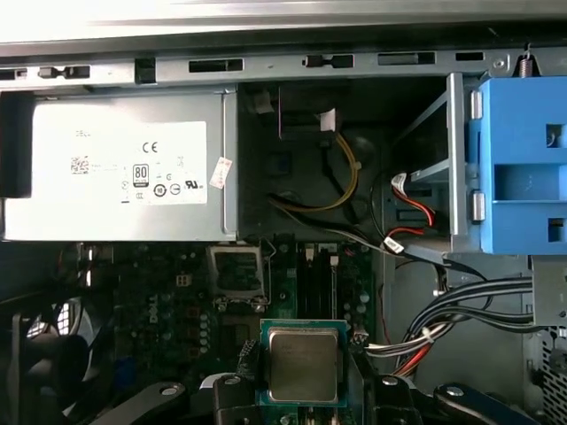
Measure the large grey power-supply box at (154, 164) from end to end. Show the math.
Actual size ~ 11.4 cm
Edges: (32, 164), (237, 164)
Size in the image = 237 - 32 = 205 px
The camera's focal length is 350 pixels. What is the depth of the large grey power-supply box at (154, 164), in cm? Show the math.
Depth = focal length * actual size / size in the image = 350 * 11.4 / 205 = 19.5 cm
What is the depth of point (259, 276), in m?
0.302
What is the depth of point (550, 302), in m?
0.164
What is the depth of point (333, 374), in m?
0.148
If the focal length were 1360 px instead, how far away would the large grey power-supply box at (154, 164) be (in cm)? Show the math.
Depth = focal length * actual size / size in the image = 1360 * 11.4 / 205 = 75.6 cm
